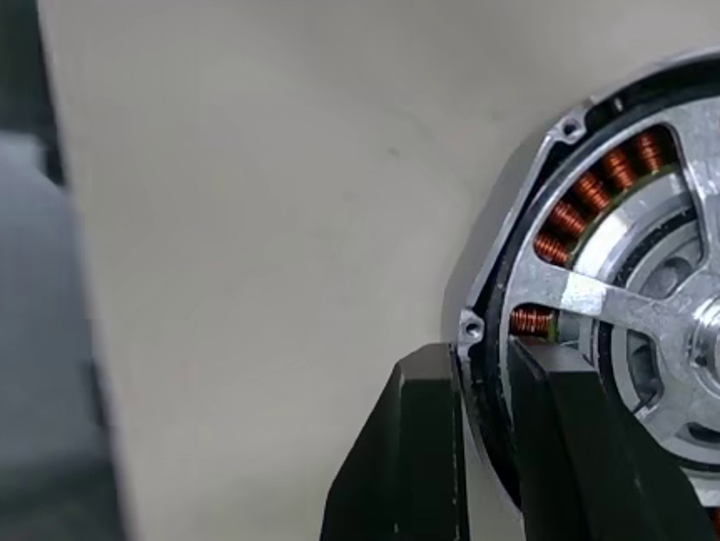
Which is farther out, the spot at (112, 318) or the spot at (664, 289)? spot at (112, 318)
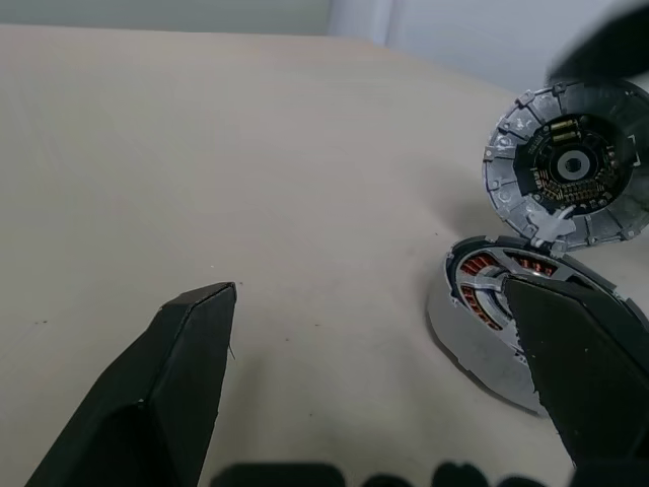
Which is farther out, the spot at (562, 187) or the spot at (377, 430)? spot at (562, 187)
